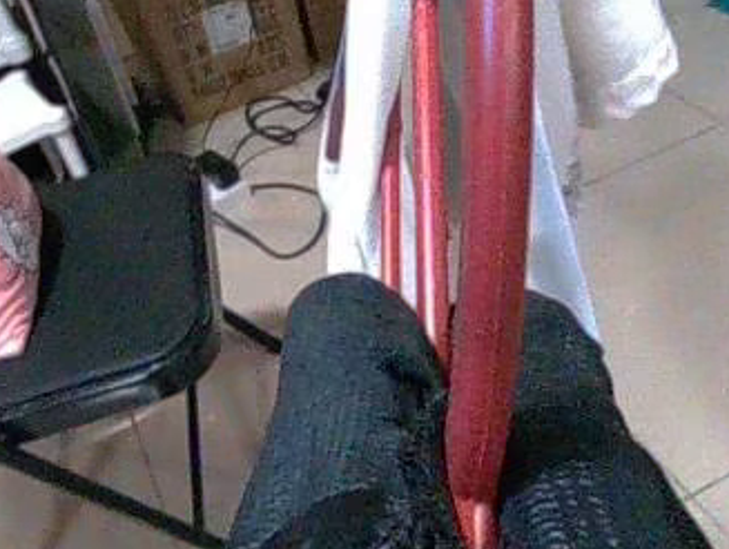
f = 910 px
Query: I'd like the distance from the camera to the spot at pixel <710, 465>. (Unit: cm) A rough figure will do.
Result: about 106 cm
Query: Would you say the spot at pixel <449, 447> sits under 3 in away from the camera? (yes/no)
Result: yes
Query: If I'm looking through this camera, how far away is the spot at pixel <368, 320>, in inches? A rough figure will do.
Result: about 3 in
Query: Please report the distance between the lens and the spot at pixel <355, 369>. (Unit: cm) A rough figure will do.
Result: about 7 cm
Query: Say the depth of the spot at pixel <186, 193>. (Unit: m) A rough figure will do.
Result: about 1.03 m
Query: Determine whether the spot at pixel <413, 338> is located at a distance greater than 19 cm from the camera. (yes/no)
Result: no
